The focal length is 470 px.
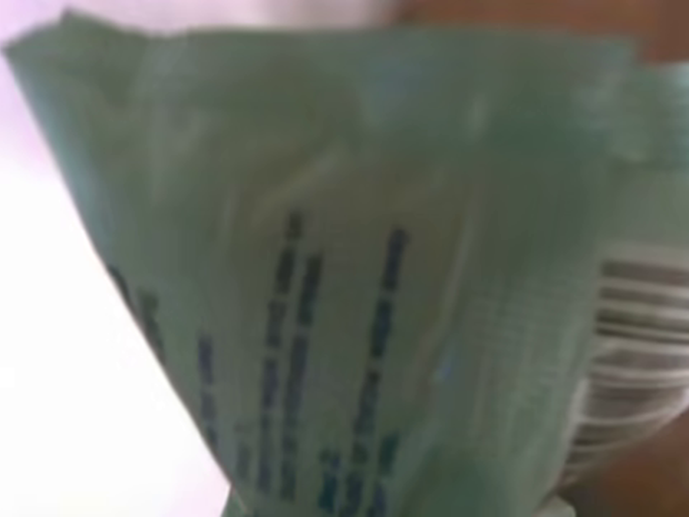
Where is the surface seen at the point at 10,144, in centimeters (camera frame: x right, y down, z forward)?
(-13.3, -4.6, 19.4)

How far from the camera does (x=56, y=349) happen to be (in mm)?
256

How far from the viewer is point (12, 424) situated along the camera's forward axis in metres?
0.26

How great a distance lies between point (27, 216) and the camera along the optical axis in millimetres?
212

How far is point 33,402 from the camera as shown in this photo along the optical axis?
263 mm

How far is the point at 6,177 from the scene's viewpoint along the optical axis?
7.80 inches

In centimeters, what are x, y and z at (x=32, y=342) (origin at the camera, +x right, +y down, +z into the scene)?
(-15.6, 4.2, 24.4)

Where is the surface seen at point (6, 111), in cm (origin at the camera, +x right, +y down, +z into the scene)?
(-13.0, -5.7, 18.7)

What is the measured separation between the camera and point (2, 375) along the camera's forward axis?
24.2cm

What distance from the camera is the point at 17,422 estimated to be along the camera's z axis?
26.2cm

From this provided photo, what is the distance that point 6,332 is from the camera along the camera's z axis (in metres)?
0.23

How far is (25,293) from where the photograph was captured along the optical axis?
0.23 m
